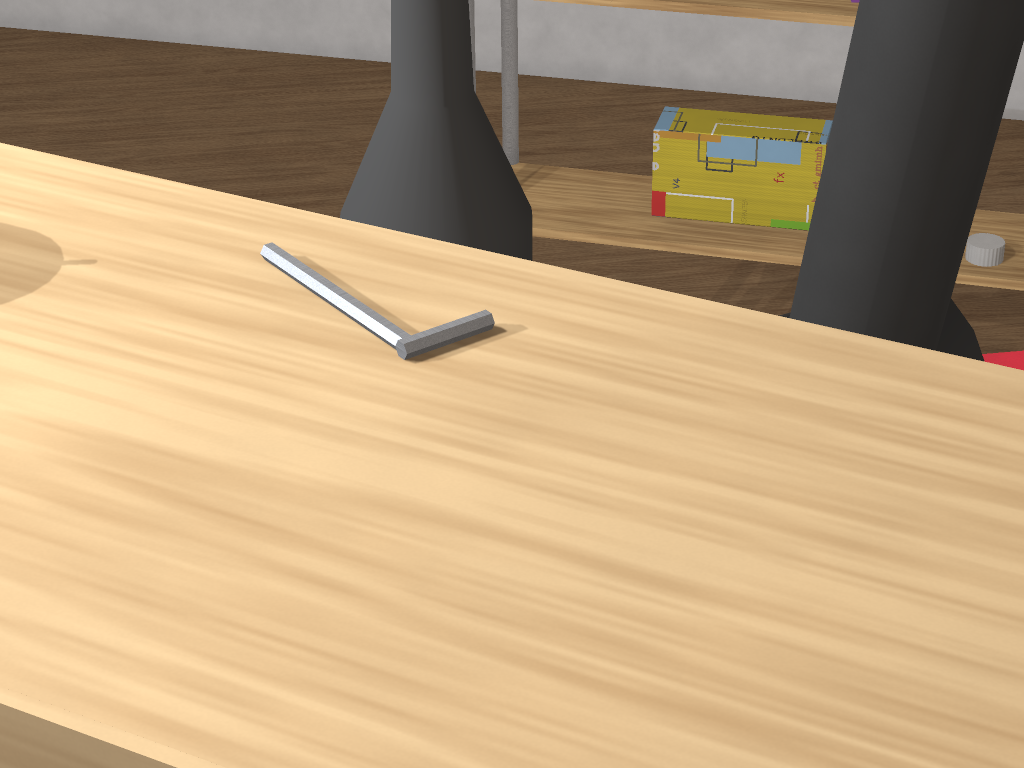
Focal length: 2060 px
Range to the hex key at (371, 317) in cm? Tell me briefly.
=> The hex key at (371, 317) is at a depth of 51 cm.
Guess how far point (929, 339) is from the lens. Measure in cm. Tell me briefly.
=> In camera coordinates, point (929, 339) has a depth of 82 cm.
Which is nearer in depth, point (226, 610) or point (599, 176)? Tell me briefly.
=> The nearer to the camera, of point (226, 610) and point (599, 176), is point (226, 610).
please estimate depth for point (586, 632)
Measure in cm. Tell me briefly.
=> Point (586, 632) has a depth from the camera of 40 cm.
how far behind point (968, 302), depth-wise, is point (737, 90) in cm? Tell me briefly.
=> From the camera, point (737, 90) is more distant than point (968, 302) by 71 cm.
